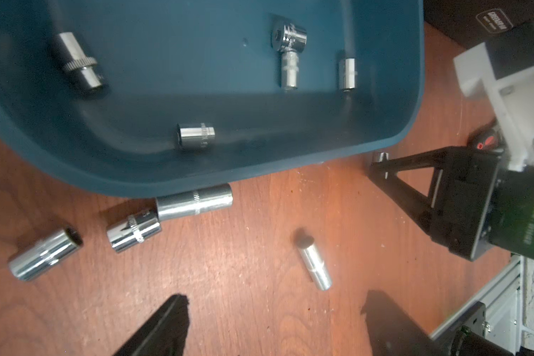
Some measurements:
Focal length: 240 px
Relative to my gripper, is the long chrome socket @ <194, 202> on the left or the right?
left

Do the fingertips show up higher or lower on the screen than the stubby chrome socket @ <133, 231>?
Lower

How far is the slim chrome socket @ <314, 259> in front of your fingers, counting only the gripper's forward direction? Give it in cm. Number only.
9.0

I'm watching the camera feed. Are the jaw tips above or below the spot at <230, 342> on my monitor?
Above

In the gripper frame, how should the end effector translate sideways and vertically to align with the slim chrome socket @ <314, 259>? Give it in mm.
right: 30, down: 80

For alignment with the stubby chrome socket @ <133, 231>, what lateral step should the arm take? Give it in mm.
left: 84

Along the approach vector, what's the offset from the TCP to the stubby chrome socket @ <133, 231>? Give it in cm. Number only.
4.3

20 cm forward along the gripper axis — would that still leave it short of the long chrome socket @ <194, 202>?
Nope

